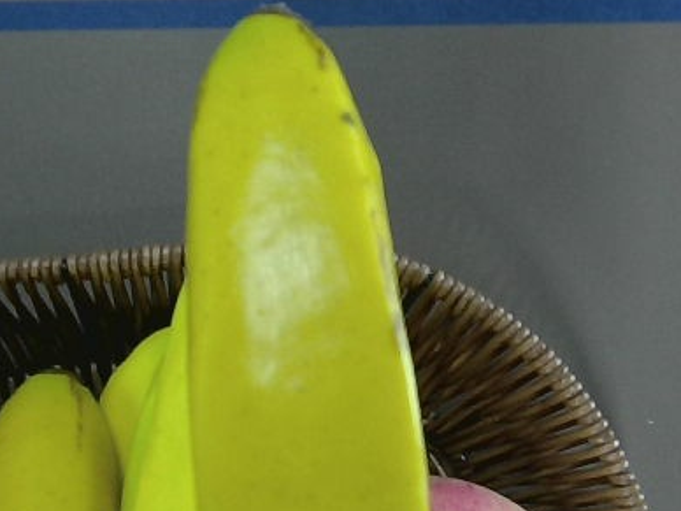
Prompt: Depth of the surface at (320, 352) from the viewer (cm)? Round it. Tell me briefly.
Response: 10 centimeters, roughly.

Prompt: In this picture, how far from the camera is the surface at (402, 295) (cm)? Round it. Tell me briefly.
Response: The depth is 24 centimeters.

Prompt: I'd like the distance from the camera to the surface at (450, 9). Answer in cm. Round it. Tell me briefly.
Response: Its depth is about 29 centimeters.

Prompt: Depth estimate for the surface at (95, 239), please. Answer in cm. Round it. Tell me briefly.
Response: 28 centimeters, roughly.

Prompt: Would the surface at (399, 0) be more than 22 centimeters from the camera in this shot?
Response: Yep

